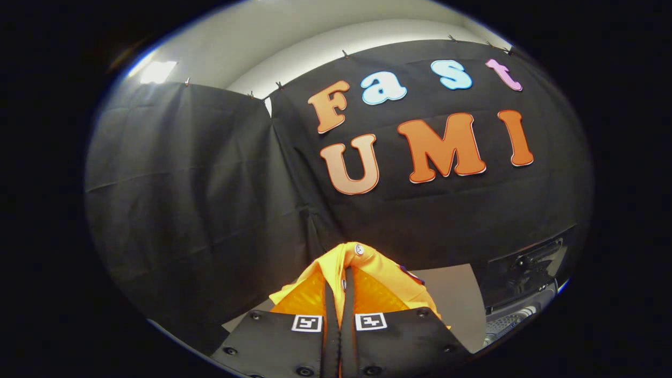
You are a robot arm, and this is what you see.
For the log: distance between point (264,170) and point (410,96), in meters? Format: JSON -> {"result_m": 0.955}
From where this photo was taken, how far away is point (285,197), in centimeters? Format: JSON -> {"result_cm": 104.8}
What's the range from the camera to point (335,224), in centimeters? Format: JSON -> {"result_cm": 115.3}
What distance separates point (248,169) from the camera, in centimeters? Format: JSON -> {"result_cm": 91.7}
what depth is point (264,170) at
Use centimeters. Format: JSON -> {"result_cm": 100.2}
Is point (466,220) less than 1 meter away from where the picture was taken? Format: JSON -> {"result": true}
